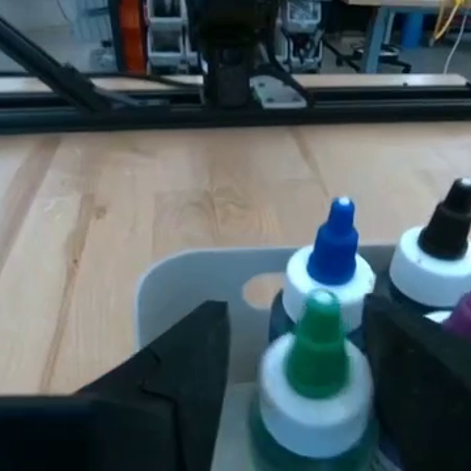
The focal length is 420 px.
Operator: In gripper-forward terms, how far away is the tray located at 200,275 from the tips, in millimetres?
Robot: About 50 millimetres
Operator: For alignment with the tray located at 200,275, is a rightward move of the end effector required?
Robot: Nope
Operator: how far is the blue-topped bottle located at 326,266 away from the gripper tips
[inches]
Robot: About 0.7 inches
